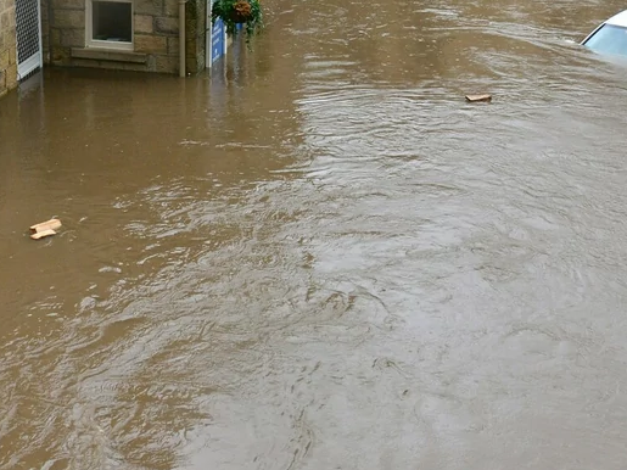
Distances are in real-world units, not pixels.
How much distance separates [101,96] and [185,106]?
115cm

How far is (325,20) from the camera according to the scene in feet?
78.6

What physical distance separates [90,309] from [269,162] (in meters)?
4.47

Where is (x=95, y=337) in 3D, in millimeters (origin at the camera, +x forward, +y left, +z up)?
(12254, 1778, -843)

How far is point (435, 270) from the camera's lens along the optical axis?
1391 cm

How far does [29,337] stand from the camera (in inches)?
480

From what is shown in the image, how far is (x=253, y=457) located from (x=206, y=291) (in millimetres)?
2875

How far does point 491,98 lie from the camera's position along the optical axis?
19.6 m

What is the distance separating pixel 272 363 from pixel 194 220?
3223mm

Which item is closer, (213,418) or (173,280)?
(213,418)

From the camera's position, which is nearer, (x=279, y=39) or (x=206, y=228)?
(x=206, y=228)

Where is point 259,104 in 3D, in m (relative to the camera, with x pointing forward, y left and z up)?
(19.01, 0.68, 1.65)

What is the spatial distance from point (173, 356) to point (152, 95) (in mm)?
7754

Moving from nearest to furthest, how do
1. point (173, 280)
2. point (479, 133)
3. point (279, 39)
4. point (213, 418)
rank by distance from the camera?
point (213, 418) < point (173, 280) < point (479, 133) < point (279, 39)

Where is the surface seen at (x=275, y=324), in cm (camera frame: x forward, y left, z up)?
(1265, 32, -75)

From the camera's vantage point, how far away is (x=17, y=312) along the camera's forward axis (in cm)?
1265

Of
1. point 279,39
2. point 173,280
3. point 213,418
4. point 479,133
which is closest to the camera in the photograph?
point 213,418

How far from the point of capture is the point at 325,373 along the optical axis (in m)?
11.9

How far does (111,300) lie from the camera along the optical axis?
13.0 meters

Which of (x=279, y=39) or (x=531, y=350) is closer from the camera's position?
(x=531, y=350)

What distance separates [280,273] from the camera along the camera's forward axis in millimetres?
13658

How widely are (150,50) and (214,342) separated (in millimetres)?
8599

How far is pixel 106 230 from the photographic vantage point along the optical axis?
14.5 m
